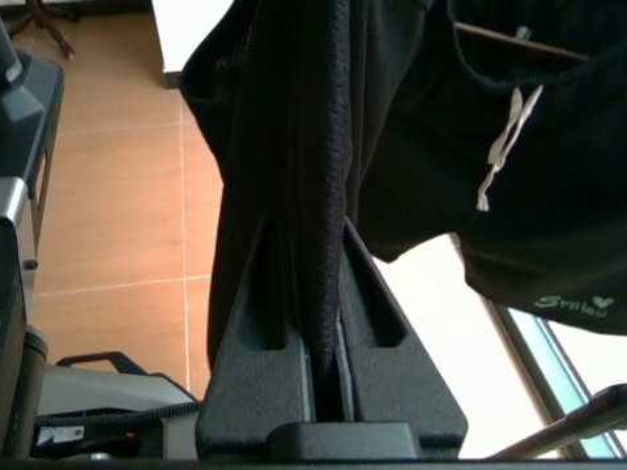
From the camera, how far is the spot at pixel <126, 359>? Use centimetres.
94 cm.
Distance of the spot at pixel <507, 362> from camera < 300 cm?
Yes.
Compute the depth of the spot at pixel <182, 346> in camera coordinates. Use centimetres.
117 cm.
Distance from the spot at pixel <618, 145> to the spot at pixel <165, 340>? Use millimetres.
1105 mm.
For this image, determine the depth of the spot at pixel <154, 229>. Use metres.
1.41 m.
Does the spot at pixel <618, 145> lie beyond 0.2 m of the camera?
Yes.
